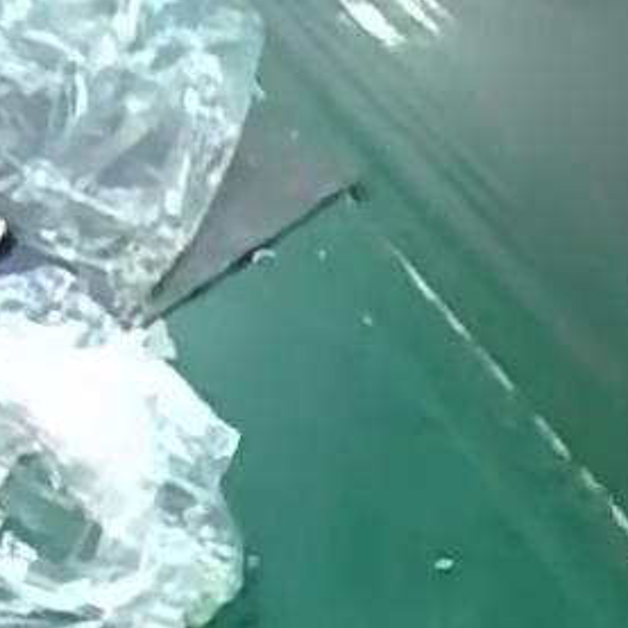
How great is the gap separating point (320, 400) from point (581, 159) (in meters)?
0.73

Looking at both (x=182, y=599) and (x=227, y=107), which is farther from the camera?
(x=227, y=107)

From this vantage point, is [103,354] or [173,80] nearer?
[103,354]

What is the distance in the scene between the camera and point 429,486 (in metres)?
0.56

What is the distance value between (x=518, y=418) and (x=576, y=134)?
0.72m

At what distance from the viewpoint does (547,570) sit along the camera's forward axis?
0.52 metres

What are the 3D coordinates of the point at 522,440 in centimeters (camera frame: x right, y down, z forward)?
(8.4, 5.2, 57.1)

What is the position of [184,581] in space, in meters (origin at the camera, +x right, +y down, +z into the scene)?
(-0.045, 0.093, 0.482)

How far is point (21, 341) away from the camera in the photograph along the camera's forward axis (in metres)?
0.57

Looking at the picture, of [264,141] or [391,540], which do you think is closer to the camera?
[391,540]

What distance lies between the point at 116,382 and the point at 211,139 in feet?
0.65

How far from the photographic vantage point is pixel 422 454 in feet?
1.90

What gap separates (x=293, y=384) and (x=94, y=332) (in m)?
0.10

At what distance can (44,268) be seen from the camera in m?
0.58

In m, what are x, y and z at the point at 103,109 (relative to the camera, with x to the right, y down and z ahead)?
(-0.113, -0.109, 0.748)

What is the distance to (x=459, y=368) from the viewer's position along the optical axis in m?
0.62

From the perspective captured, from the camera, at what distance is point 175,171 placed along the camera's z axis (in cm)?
69.1

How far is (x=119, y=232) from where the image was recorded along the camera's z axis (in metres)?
0.64

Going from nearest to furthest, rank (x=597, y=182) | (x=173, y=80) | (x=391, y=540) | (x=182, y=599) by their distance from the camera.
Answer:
(x=182, y=599) → (x=391, y=540) → (x=173, y=80) → (x=597, y=182)

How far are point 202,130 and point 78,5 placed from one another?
0.358 feet

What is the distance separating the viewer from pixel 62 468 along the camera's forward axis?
0.53 metres

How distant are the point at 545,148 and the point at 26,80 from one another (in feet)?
2.29

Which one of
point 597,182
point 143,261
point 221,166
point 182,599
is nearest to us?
point 182,599
